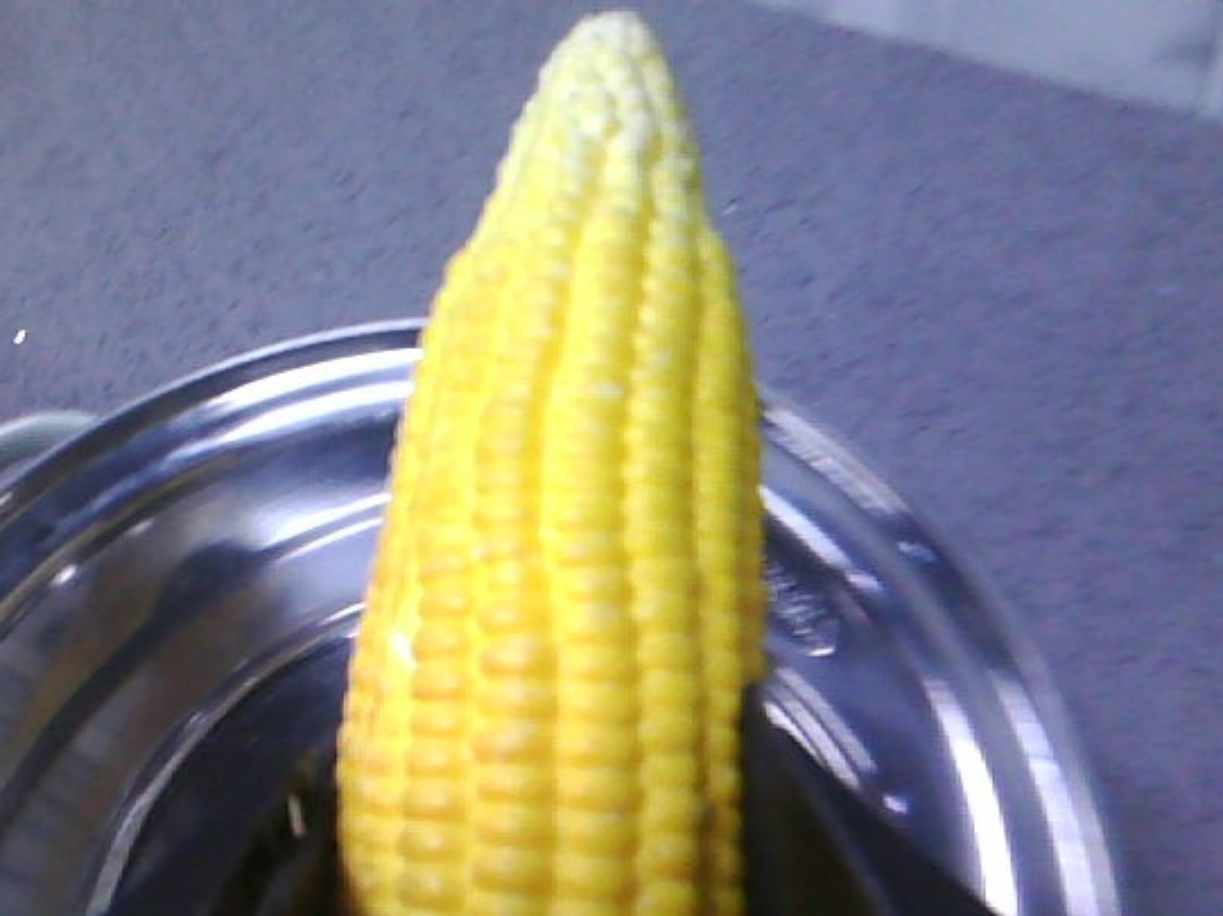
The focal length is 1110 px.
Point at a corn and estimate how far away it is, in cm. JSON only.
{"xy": [557, 650], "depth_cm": 10.1}
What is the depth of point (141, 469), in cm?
26.4
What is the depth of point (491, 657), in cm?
10.1
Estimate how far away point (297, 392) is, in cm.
26.7
